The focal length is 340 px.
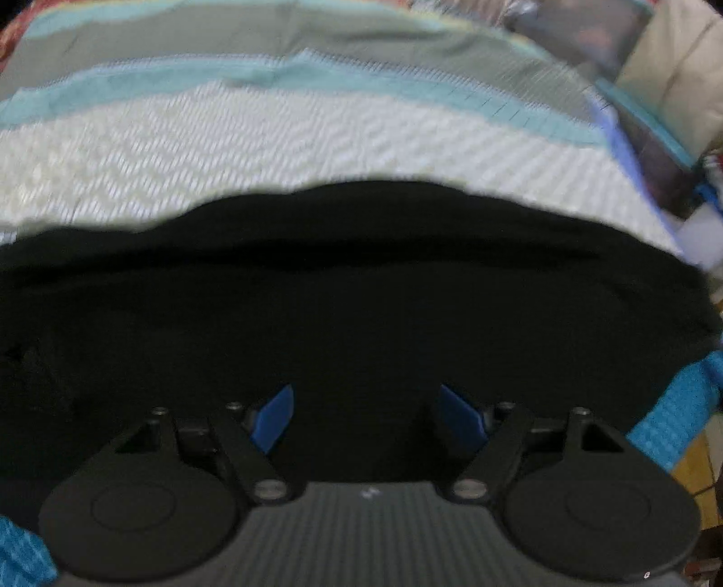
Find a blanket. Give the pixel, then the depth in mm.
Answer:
[271,135], 286 mm

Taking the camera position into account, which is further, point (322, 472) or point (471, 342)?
point (471, 342)

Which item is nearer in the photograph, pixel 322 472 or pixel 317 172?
pixel 322 472

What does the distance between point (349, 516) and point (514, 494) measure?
32 mm

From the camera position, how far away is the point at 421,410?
155 mm

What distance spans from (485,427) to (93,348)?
187 millimetres

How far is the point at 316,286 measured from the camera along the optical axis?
7.21 inches

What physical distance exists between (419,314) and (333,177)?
14.2 cm

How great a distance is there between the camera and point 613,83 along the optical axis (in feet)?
1.836

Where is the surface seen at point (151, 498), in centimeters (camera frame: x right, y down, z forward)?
(-4.4, 3.8, 4.9)

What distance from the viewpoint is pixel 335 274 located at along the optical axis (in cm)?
18.9

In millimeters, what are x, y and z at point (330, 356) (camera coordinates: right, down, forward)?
(-20, 23, 164)

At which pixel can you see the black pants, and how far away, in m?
(361, 307), 0.182 m

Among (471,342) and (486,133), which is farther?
(486,133)

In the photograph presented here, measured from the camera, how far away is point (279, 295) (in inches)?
6.94

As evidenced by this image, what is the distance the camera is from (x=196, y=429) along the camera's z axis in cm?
8.4

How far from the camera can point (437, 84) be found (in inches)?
17.13

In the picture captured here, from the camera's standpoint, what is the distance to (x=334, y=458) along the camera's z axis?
13.5 centimetres

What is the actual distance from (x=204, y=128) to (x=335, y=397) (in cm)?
29.7
